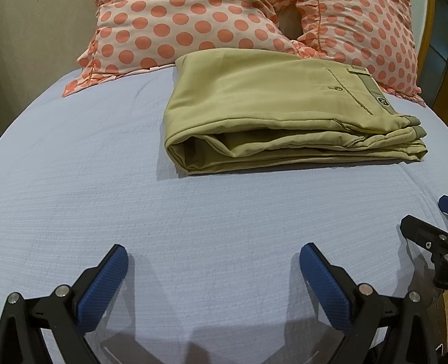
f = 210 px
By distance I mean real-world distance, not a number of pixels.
Now find how far the spot at pixel (211, 349) is from the spot at pixel (93, 164). No need to be exact.
Answer: 17 cm
Depth reading at the pale blue bed sheet at (115, 189)? No need to be exact.
Answer: 14 cm
What's the as-the-crow-flies distance from the pale blue bed sheet at (115, 189) to the spot at pixel (197, 85)? No need to be exact.
Answer: 15 cm
Range to the spot at pixel (197, 85)? No need to be exact.
Answer: 21 cm
Judge whether the spot at pixel (93, 164) lies more than 27 cm away from the camera.
Answer: no
